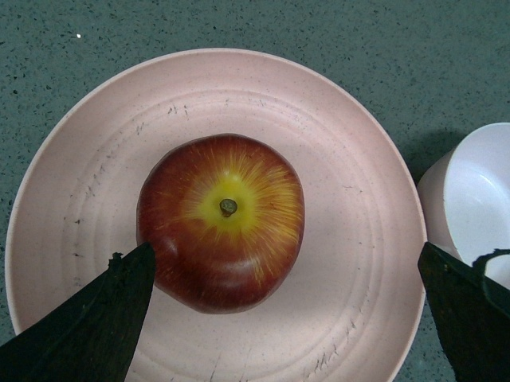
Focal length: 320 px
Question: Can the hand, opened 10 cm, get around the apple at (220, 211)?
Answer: Yes

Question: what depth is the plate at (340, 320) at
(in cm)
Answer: 19.2 cm

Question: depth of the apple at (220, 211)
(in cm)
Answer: 12.2 cm

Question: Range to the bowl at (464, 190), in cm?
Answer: 23.5 cm

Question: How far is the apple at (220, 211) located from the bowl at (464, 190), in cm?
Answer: 20.5 cm

